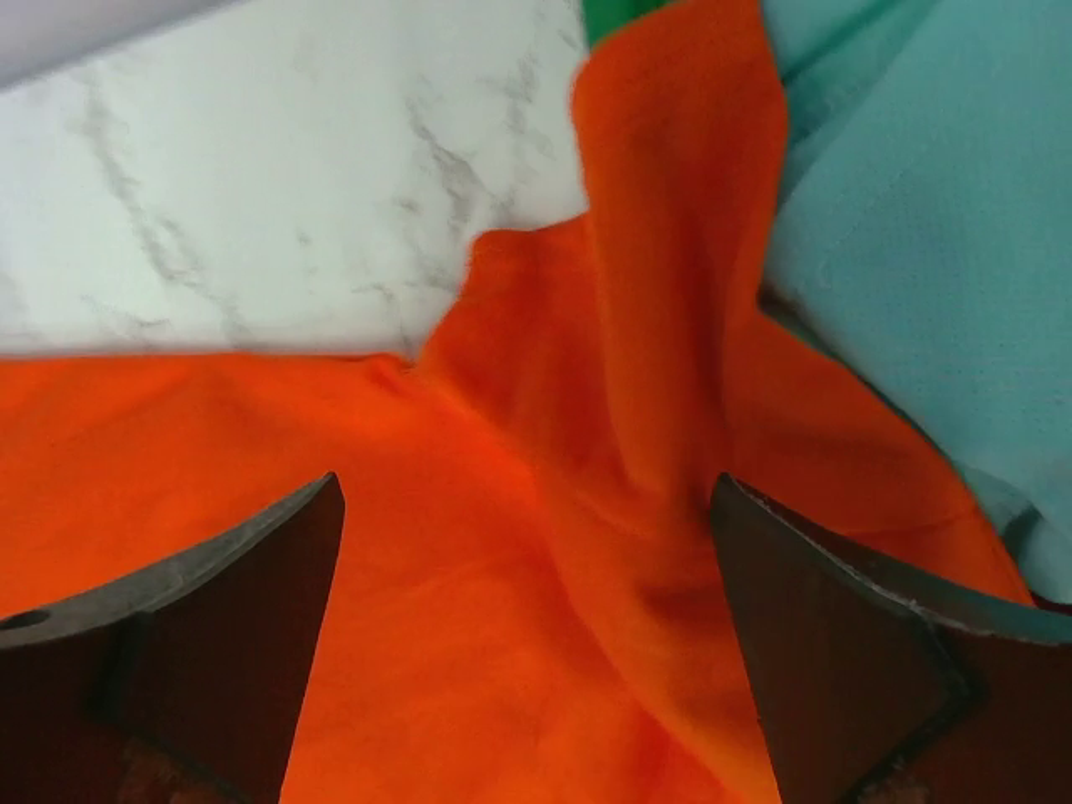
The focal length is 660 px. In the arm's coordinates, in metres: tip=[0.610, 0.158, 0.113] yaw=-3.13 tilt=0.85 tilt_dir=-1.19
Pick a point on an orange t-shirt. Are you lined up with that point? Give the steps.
Orange t-shirt: at (526, 640)
Going straight down, the gripper lands at: (552, 479)
Gap right in the image ~ -0.030 m
Gap up in the image ~ -0.071 m
Image right, in the arm's axes = (cos(yaw), sin(yaw)) = (cos(-3.13), sin(-3.13)) = (-1.000, -0.012)
Image up, in the arm's axes = (-sin(yaw), cos(yaw)) = (0.012, -1.000)
Move = gap right * image right + gap up * image up = -0.030 * (-1.000, -0.012) + (-0.071) * (0.012, -1.000) = (0.029, 0.071) m
Goal = tip + move = (0.610, 0.158) + (0.029, 0.071) = (0.639, 0.229) m
Length of the move = sqrt(0.029**2 + 0.071**2) = 0.077 m
Lined up (within 0.02 m)? 0.077 >= 0.02, so no
